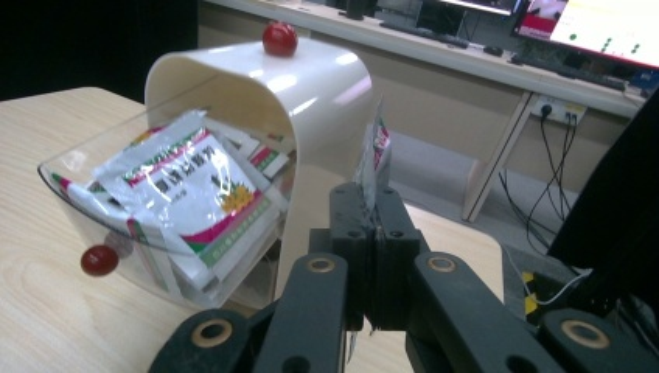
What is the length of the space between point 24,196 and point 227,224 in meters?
0.337

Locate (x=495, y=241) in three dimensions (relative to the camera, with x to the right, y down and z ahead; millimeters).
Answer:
(231, 77, 468)

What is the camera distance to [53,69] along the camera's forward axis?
1.029 m

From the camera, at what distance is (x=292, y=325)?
5.3 cm

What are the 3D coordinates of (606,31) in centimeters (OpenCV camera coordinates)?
(120.1, -66.7, 145.0)

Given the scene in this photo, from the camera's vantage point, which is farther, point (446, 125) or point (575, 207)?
point (446, 125)

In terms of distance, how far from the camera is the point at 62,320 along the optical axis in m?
0.268

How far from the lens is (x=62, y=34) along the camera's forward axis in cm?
101.7

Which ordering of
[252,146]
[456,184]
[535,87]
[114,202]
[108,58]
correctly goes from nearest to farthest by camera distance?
[114,202], [252,146], [108,58], [535,87], [456,184]

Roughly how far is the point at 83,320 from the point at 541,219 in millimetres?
2011

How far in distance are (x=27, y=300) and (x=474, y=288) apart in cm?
35.6

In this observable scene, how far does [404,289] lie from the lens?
79 millimetres

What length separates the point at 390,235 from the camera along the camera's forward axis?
0.261 ft

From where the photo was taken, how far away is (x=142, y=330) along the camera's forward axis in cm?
27.3

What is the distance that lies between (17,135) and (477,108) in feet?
4.769

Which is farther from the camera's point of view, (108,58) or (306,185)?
(108,58)

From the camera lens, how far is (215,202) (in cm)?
19.2
